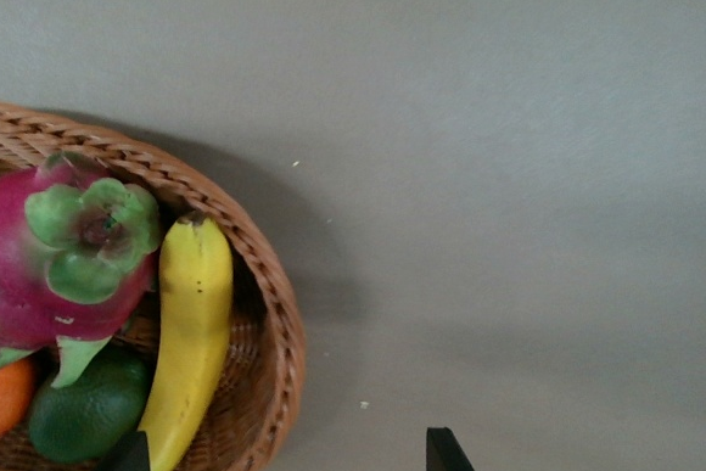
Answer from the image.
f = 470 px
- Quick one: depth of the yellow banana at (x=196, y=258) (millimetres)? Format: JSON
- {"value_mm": 224}
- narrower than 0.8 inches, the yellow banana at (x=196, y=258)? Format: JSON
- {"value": false}
